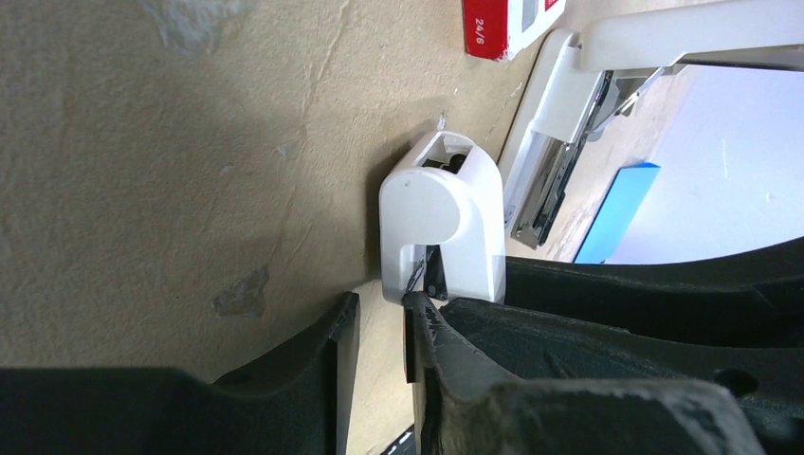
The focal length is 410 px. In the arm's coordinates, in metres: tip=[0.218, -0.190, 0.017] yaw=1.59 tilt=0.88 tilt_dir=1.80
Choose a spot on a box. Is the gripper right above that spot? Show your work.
Box: at (506, 24)
Spot straight below the gripper: (386, 300)
Error right in the picture ≈ 0.045 m
Error up in the picture ≈ 0.086 m
Picture right, in the arm's axes = (cos(yaw), sin(yaw)) = (cos(1.59), sin(1.59)) = (-0.019, 1.000)
Picture up, in the arm's axes = (-sin(yaw), cos(yaw)) = (-1.000, -0.019)
Move = error right * picture right + error up * picture up = 0.045 * (-0.019, 1.000) + 0.086 * (-1.000, -0.019) = (-0.087, 0.043) m
Goal = tip + move = (0.218, -0.190) + (-0.087, 0.043) = (0.131, -0.147) m
Distance to move = sqrt((-0.087)^2 + 0.043^2) = 0.097 m
Lined up (within 0.02 m)? 0.097 >= 0.02, so no
